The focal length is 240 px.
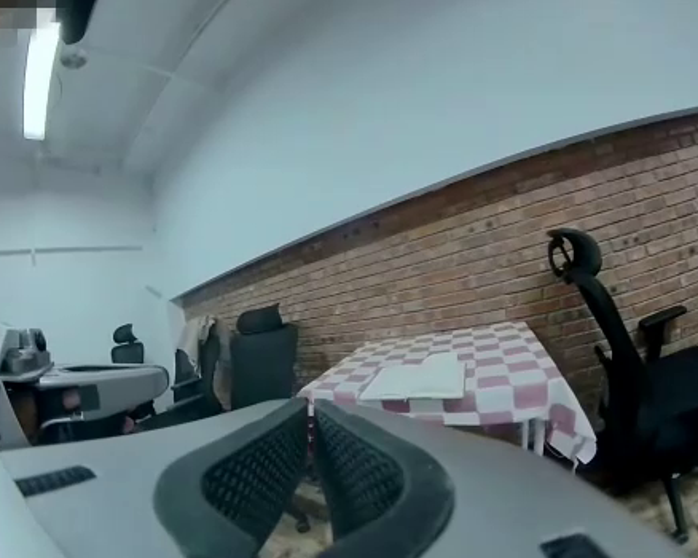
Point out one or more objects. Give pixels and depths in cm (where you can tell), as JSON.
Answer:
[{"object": "brick wall", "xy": [625, 214]}, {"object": "notebook", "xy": [418, 377], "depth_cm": 71.5}]

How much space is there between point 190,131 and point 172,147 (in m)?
0.45

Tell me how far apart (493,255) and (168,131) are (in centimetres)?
306.3

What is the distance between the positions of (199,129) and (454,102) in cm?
219.5

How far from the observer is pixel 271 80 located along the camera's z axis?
1.36 m

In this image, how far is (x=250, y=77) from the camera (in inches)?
57.14

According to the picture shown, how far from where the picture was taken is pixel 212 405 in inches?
54.43

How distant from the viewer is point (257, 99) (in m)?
1.44

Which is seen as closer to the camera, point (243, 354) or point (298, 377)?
point (243, 354)

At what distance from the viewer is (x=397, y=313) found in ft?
4.16

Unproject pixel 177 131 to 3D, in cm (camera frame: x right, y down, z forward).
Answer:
(-179.5, -162.5, 195.2)

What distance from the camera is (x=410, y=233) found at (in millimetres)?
1209

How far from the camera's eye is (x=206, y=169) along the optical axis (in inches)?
70.02

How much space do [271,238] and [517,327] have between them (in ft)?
4.56

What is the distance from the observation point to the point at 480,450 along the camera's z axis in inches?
2.49

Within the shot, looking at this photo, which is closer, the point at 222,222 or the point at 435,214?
the point at 435,214

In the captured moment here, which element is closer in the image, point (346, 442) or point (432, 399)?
point (346, 442)

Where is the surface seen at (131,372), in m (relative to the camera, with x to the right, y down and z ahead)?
(-0.158, 0.071, 0.128)
